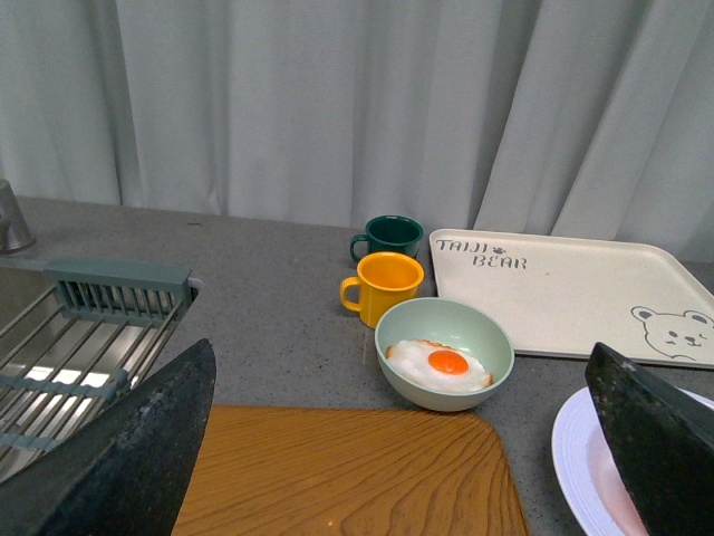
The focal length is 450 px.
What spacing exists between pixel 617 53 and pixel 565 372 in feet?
1.349

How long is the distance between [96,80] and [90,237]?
0.231 metres

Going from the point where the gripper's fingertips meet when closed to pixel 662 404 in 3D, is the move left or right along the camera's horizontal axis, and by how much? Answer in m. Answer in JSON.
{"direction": "right", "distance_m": 0.043}

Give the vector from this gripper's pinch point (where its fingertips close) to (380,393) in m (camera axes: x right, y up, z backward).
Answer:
(0.014, -0.099, -0.338)

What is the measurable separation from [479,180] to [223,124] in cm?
39.7

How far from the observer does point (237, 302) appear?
0.556 meters

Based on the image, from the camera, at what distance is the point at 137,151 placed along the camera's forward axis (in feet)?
2.253

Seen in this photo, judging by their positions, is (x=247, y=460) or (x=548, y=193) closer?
(x=247, y=460)

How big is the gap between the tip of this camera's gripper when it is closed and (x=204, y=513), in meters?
0.295

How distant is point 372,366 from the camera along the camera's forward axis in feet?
1.546

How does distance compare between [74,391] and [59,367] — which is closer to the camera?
[74,391]

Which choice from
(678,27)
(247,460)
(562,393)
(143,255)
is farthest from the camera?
(143,255)

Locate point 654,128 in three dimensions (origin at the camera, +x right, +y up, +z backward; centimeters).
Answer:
(39.6, 19.3, -58.6)

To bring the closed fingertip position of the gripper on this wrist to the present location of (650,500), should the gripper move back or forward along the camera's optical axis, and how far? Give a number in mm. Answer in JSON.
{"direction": "back", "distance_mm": 22}

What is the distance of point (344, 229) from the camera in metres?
0.726

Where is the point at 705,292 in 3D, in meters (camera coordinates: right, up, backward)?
(0.483, -0.024, -0.610)

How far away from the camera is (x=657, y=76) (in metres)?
0.550

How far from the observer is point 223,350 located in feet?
1.589

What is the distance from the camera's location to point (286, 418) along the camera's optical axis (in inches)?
15.63

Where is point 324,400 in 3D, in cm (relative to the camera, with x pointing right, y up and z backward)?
(-3.1, -12.2, -43.1)

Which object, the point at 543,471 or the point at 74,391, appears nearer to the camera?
the point at 543,471

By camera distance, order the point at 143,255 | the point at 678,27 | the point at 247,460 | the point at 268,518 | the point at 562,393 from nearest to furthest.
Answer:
the point at 268,518
the point at 247,460
the point at 562,393
the point at 678,27
the point at 143,255

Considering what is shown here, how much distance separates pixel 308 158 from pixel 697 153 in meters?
0.553

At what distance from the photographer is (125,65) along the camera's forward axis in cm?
60.3

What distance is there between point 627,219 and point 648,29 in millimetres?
273

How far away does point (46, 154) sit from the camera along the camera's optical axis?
0.715m

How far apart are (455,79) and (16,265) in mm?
657
